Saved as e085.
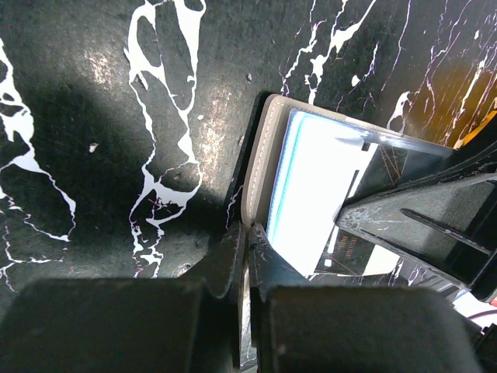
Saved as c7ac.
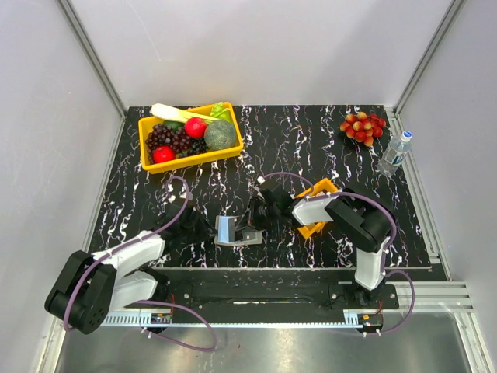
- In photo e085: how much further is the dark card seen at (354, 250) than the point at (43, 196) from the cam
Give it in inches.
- 4.0 inches
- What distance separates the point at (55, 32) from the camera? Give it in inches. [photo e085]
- 3.2 inches
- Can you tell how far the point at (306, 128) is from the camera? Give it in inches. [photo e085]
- 5.4 inches
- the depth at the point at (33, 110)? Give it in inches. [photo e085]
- 3.3 inches
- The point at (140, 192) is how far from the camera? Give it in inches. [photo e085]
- 4.5 inches
